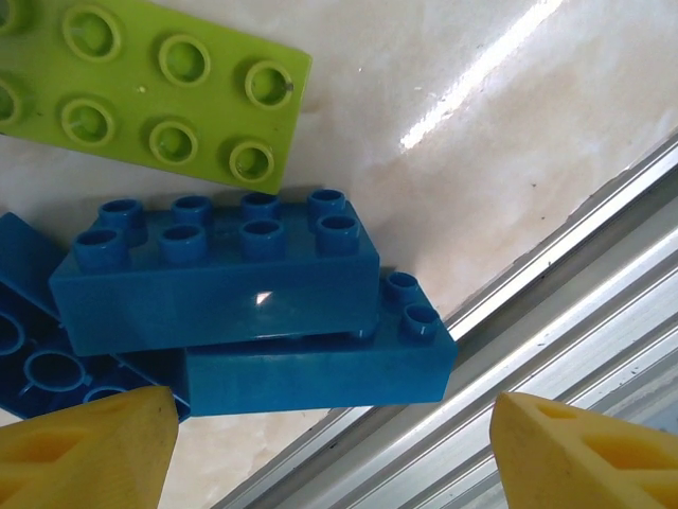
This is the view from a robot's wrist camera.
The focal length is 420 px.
OK, so which way does the metal rail located at (x=593, y=317) need to be slid to line up with the gripper, left or right in this view? Answer: left
Answer left or right: which side of the hand is the lime green brick located at (x=158, y=84) on in the photo? Answer: left
Does the metal rail located at (x=593, y=317) need to move down or up in the image so that it reaches the lime green brick located at (x=158, y=84)? Answer: up
If the robot picked up the lime green brick located at (x=158, y=84) and carried it to the metal rail located at (x=593, y=317), would that object end up farther from the camera or closer to it than where it started? Answer: farther
